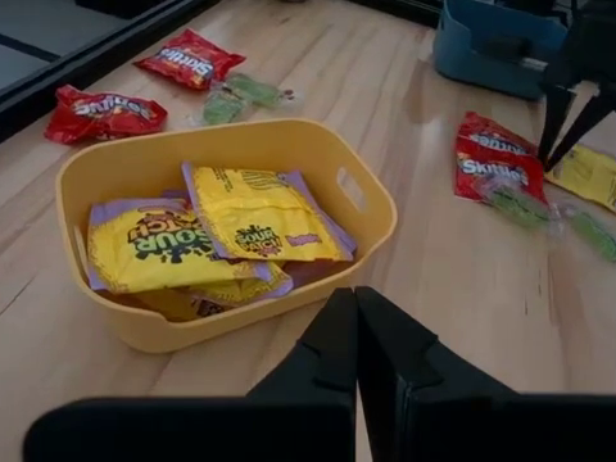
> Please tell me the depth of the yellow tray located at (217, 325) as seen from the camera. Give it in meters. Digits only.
0.20
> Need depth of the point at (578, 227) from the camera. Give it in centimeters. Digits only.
33
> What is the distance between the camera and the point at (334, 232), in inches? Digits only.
9
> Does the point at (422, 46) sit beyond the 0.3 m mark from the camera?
Yes.
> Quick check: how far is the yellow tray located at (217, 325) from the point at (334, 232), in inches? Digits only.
3
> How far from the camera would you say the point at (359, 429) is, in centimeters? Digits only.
20
